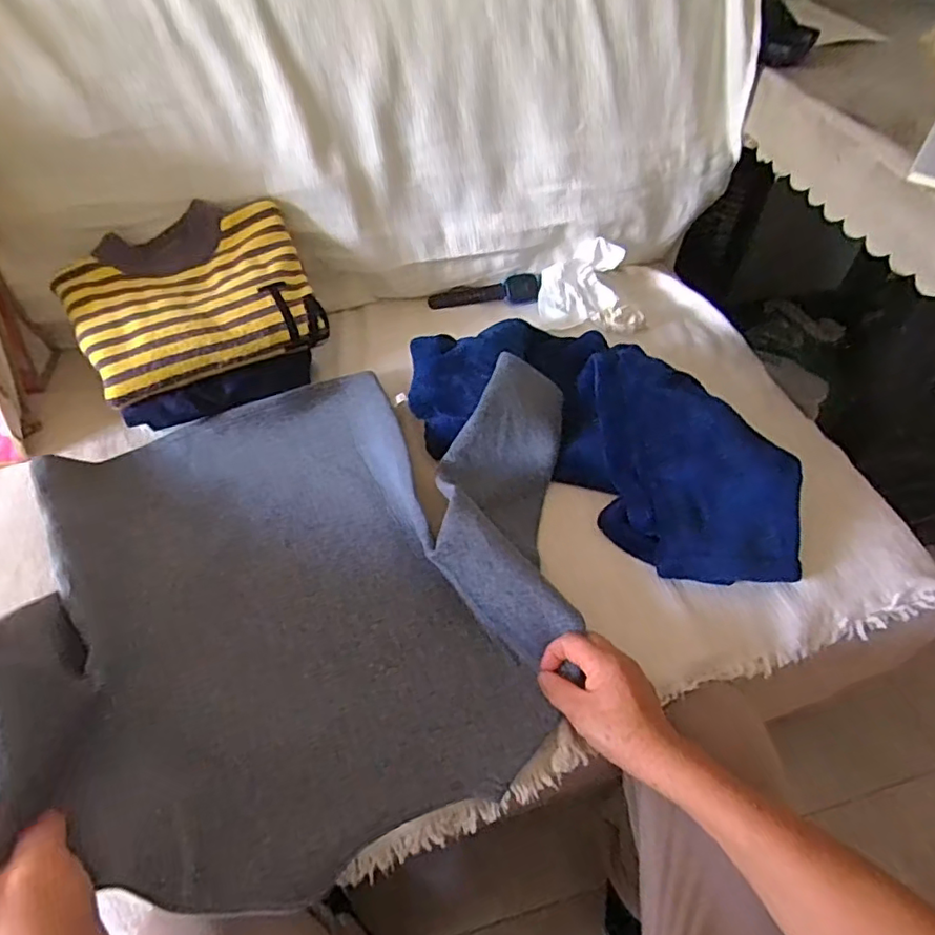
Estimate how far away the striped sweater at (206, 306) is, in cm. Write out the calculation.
Edge pixels: (75, 341), (298, 254)
True size ≈ 26.3 cm
Size in the image = √((298 − 75)² + (341 − 254)²) = 239 px
Focal length ≈ 620 px
Depth = focal length × true size ÷ size in the image = 620 × 26.3 ÷ 239 = 68.2 cm
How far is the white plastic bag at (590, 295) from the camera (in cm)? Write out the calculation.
Edge pixels: (538, 315), (643, 315)
True size ≈ 14.5 cm
Size in the image = 643 − 538 = 105 px
Depth = focal length × true size ÷ size in the image = 620 × 14.5 ÷ 105 = 85.6 cm
